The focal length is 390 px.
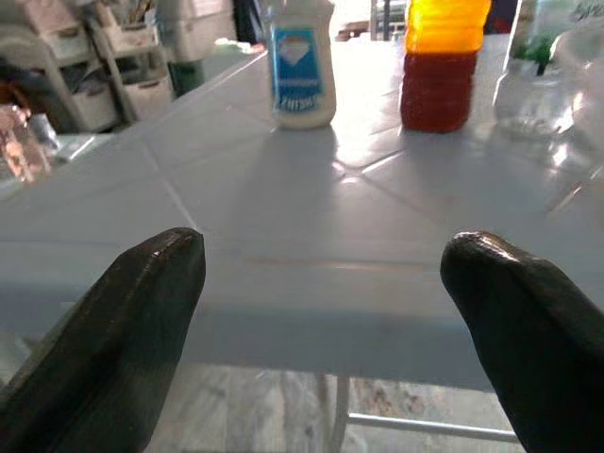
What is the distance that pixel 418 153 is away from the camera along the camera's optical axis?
29.5 centimetres

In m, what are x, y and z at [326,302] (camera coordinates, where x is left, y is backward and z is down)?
(-0.009, -0.166, 0.033)

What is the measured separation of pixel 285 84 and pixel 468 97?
6.06 inches

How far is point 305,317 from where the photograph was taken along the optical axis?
16.2cm

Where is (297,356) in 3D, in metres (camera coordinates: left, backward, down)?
(0.003, -0.171, 0.058)

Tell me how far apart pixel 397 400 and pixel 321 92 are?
80.2cm

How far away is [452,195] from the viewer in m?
0.236

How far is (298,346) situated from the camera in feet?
0.552

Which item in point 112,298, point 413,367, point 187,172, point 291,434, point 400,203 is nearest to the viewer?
point 112,298

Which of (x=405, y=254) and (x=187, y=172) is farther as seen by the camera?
(x=187, y=172)

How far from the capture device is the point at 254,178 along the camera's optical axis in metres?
0.276

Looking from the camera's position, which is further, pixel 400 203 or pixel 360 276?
pixel 400 203

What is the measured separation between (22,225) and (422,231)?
244 mm

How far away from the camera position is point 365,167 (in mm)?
279

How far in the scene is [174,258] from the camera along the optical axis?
8.1 centimetres

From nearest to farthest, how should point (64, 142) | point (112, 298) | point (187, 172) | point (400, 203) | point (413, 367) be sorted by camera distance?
point (112, 298)
point (413, 367)
point (400, 203)
point (187, 172)
point (64, 142)

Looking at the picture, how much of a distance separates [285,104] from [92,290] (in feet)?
0.994

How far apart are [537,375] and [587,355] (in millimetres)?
11

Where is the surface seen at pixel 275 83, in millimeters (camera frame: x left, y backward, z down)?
(26, -341, -126)

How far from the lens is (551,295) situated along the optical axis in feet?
0.220

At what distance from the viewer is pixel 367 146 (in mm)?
313

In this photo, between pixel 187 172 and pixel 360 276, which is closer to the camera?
pixel 360 276

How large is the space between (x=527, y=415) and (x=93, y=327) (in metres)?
0.077
